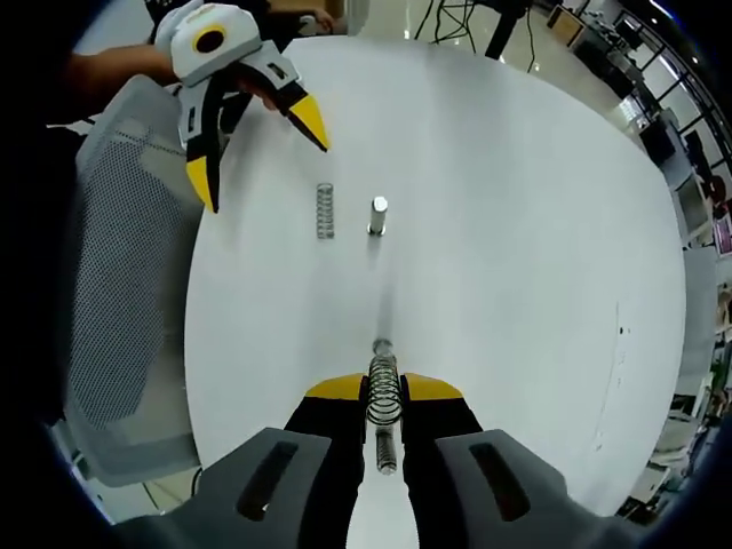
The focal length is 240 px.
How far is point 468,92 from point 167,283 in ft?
1.544

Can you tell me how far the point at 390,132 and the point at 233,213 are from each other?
193 millimetres

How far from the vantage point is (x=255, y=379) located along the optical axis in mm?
190

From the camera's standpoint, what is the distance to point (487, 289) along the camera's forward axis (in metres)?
0.213

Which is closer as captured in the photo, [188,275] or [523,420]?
[523,420]

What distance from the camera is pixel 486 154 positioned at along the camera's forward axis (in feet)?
0.793

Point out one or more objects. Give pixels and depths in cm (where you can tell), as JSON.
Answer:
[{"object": "grey mesh chair", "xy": [114, 297]}, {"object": "spring", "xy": [386, 395], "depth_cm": 10.8}]

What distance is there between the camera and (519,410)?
192mm

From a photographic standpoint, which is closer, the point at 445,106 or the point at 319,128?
the point at 319,128

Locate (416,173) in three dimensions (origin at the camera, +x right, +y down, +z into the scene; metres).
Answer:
(0.043, -0.100, 0.232)

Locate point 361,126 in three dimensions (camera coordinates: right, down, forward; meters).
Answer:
(-0.015, -0.165, 0.241)

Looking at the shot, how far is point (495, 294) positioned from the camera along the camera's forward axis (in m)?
0.213

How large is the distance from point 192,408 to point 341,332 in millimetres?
204

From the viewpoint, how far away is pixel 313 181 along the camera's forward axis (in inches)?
8.91

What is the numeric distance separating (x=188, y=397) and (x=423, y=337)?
0.266 m

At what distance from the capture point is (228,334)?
0.197 m

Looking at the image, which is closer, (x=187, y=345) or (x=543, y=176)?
(x=187, y=345)

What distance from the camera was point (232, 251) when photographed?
212mm
